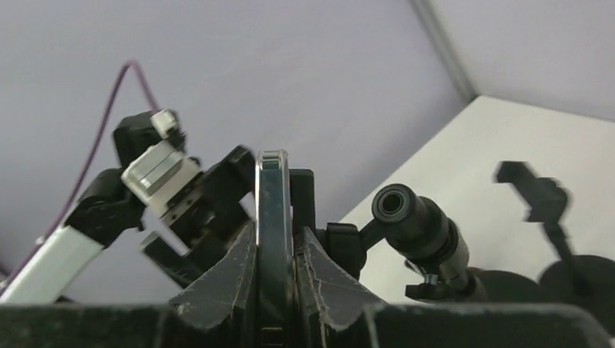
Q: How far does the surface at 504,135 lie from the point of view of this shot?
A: 0.805 m
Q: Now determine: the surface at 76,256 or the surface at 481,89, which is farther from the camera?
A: the surface at 481,89
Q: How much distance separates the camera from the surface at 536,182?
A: 0.410 m
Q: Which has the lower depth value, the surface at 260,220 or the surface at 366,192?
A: the surface at 260,220
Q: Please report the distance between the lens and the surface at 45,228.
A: 0.758 m
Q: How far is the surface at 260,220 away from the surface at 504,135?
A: 0.800 m
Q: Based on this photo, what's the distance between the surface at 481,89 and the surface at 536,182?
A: 0.591 m
